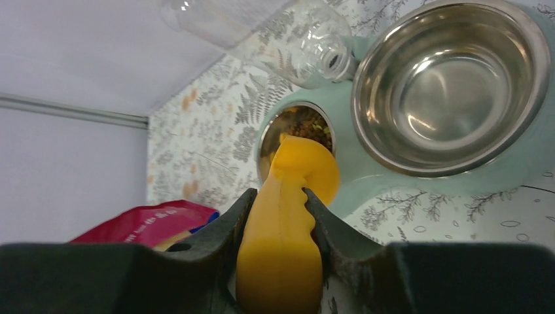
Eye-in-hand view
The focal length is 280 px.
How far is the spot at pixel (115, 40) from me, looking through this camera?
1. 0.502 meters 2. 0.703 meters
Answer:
1. 0.502 meters
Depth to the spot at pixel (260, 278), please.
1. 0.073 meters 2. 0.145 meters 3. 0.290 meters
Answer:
1. 0.073 meters
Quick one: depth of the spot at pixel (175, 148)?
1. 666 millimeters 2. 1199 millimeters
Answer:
1. 666 millimeters
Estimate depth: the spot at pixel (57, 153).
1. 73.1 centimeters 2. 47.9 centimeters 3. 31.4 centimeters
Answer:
1. 73.1 centimeters
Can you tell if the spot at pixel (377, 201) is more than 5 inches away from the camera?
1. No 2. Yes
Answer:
2. Yes
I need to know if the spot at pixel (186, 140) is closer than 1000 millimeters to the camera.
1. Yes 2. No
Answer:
1. Yes
